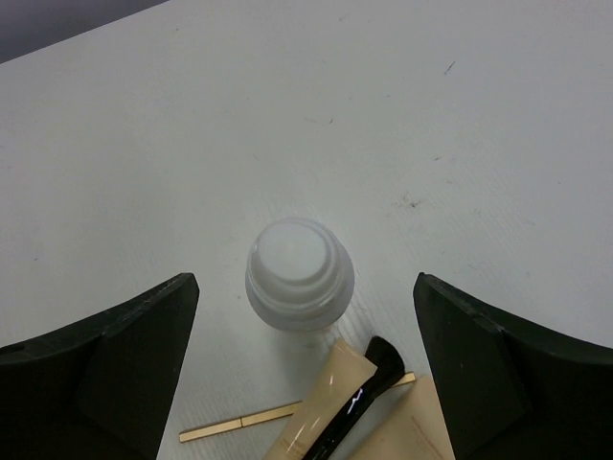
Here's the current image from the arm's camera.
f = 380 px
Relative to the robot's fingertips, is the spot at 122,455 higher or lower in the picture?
The spot at 122,455 is lower in the picture.
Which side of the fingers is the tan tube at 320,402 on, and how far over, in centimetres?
1.0 centimeters right or so.
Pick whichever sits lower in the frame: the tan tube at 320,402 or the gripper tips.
The tan tube at 320,402 is lower in the frame.
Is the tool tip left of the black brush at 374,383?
yes
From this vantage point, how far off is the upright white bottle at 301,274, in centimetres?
Approximately 11.3 centimeters.
